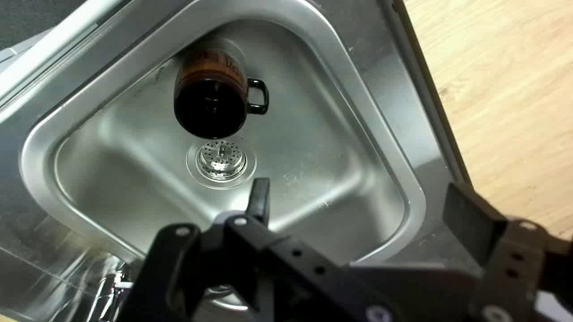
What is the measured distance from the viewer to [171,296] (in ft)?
0.270

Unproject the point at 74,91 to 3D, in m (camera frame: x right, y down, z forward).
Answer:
(-0.210, -0.069, 0.322)

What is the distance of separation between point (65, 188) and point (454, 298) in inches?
16.75

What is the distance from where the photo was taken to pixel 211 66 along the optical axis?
0.382m

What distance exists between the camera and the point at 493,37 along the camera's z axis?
36.2cm

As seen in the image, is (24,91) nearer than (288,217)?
Yes

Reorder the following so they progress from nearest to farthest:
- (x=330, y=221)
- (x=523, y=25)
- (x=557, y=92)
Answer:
(x=523, y=25) < (x=557, y=92) < (x=330, y=221)

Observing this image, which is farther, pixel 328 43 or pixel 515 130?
pixel 515 130

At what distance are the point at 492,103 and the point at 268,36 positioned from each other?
30.3 cm

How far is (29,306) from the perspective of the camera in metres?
0.534

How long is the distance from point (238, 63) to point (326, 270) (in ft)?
1.284

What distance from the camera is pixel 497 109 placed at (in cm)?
41.8

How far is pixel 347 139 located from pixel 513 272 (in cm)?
50.4

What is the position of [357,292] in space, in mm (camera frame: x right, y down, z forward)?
(16, 30, 75)

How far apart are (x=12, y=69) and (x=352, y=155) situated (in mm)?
485

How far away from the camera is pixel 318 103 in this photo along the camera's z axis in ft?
1.757

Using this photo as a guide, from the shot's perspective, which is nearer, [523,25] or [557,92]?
[523,25]

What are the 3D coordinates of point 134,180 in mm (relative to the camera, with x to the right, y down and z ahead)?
(-245, 30, 523)

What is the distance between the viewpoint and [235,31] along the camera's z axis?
17.66 inches

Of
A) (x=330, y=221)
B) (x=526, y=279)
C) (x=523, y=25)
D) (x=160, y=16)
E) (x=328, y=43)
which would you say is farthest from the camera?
(x=330, y=221)

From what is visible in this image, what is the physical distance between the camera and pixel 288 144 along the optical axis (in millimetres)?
580

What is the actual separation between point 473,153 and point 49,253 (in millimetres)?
619

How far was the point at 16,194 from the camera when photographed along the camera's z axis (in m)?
0.402
